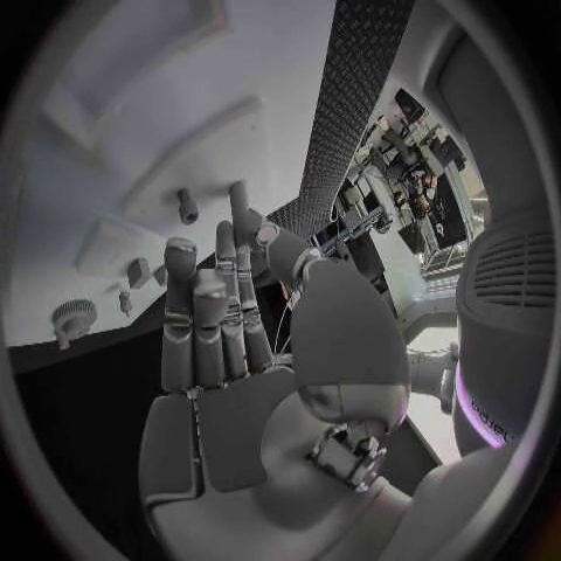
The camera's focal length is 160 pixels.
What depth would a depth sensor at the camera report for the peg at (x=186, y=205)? The peg at (x=186, y=205) has a depth from the camera of 9.3 cm.
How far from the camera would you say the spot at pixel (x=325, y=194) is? The range from the camera to the spot at pixel (x=325, y=194) is 30.4 cm.
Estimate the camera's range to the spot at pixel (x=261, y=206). Looking through the camera, the spot at pixel (x=261, y=206) is about 19.8 cm away.
